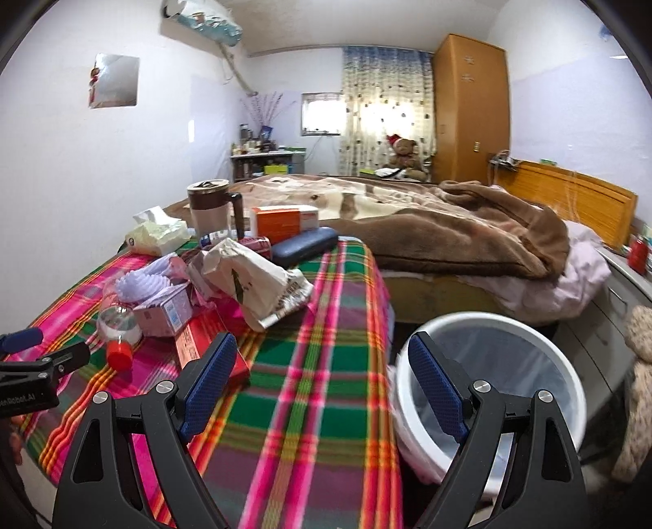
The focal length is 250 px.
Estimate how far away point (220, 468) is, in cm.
12.7
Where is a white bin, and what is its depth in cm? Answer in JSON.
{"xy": [496, 349], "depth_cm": 26.9}
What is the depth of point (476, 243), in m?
0.604
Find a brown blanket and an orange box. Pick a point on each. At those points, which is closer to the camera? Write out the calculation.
Brown blanket: pixel (469, 228), depth ≈ 64.3 cm
Orange box: pixel (277, 223), depth ≈ 46.7 cm
Depths: 46.7 < 64.3
Closer: orange box
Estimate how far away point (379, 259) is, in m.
0.660
